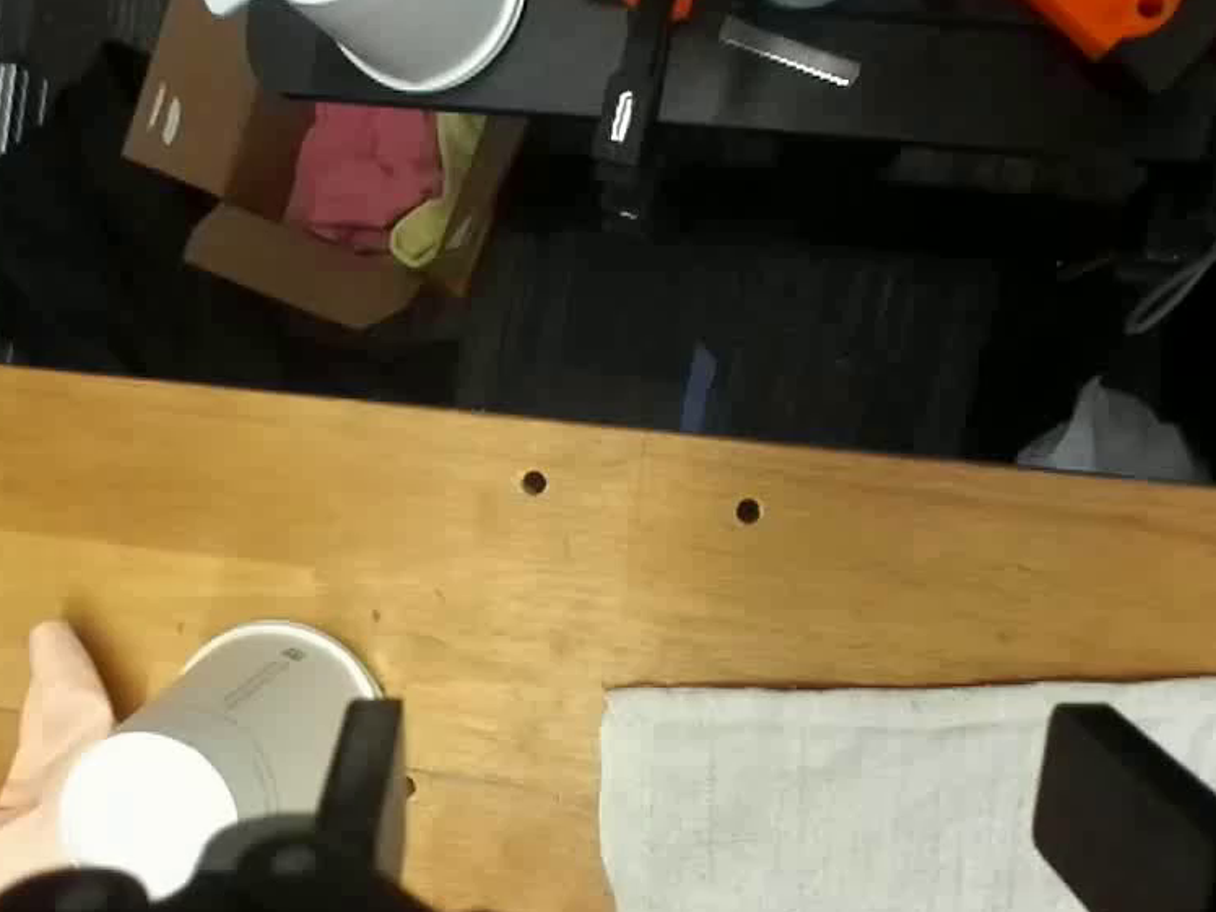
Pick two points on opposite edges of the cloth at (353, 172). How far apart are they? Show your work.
True size ≈ 15.0 cm
Endpoints: (296, 161), (439, 191)
Apparent size = √((439 - 296)² + (191 - 161)²) = 146 px
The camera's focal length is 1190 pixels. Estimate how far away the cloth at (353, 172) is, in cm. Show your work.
Distance from the camera = focal length · true size / apparent size = 1190 · 15.0 / 146 = 122.3 cm
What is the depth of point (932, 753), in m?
0.443
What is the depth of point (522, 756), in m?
0.477
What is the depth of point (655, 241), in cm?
126.1
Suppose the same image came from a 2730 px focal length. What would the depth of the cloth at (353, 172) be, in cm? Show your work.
Distance from the camera = focal length · true size / apparent size = 2730 · 15.0 / 146 = 280.5 cm
